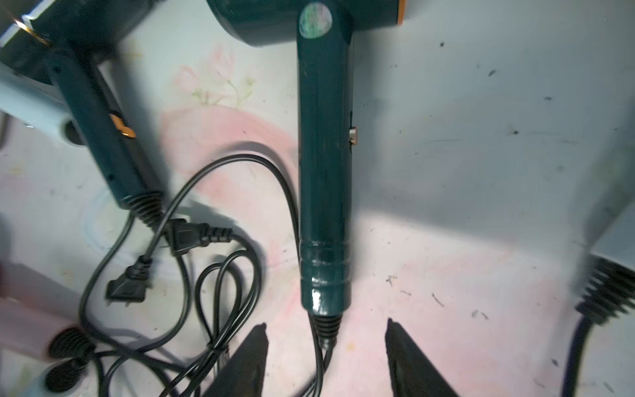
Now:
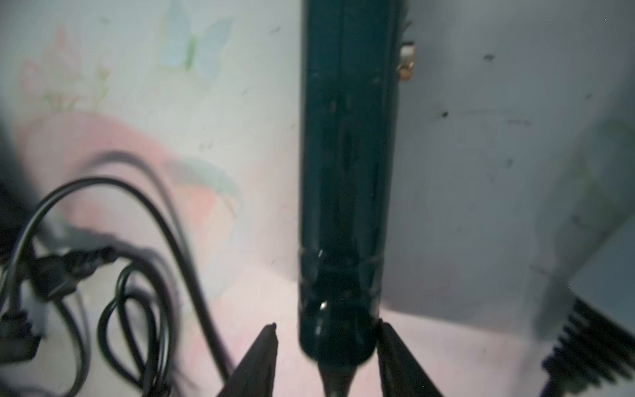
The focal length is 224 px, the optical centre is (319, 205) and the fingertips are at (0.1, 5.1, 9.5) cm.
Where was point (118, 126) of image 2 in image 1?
[255, 119]
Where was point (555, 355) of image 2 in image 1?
[585, 300]
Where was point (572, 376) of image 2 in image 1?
[599, 310]
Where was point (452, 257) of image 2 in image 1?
[513, 231]
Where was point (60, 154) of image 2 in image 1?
[198, 137]
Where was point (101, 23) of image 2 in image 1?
[254, 46]
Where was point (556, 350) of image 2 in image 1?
[585, 297]
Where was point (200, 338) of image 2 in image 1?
[298, 290]
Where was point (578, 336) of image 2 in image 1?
[602, 284]
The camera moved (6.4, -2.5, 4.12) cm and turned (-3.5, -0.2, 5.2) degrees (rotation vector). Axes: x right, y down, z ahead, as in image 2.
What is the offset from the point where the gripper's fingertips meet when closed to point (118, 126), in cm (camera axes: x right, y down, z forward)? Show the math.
In image 1: (255, 119)
Lens distortion: small
Corrected for the turn = (255, 119) rotated by (3.5, 0.2, -5.2) degrees = (246, 109)
Disparity in x = 246 - 118 = 128 px
Pixels from centre = 246 - 319 = -73 px
Depth = (focal length * move right - pixels from centre * move ahead) / disparity = (224 * 6.4 - (-73) * 4.12) / 128 = (1433.6 - (-300.76)) / 128 = 1734.36 / 128 = 13.5 cm
Right of the camera ≈ -12.2 cm
Down from the camera ≈ -4.5 cm
Offset = (right, down, depth) - fingertips = (-12.2, -4.5, 13.5) - (0.1, 5.1, 9.5) = (-12.3, -9.6, 4.0) cm
Between the fingers? no
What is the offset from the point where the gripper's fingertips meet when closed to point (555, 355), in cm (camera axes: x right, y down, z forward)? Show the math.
In image 1: (585, 300)
Lens distortion: small
Corrected for the turn = (585, 300) rotated by (3.5, 0.2, -5.2) degrees = (588, 261)
Disparity in y = 261 - 355 = -94 px
Pixels from centre = 261 - 205 = 56 px
Depth = (focal length * move down - pixels from centre * move ahead) / disparity = (224 * (-2.5) - 56 * 4.12) / (-94) = (-560 - 230.72) / (-94) = -790.72 / (-94) = 8.4 cm
Right of the camera ≈ 8.9 cm
Down from the camera ≈ 5.3 cm
Offset = (right, down, depth) - fingertips = (8.9, 5.3, 8.4) - (0.1, 5.1, 9.5) = (8.8, 0.2, -1.1) cm
Between the fingers? no
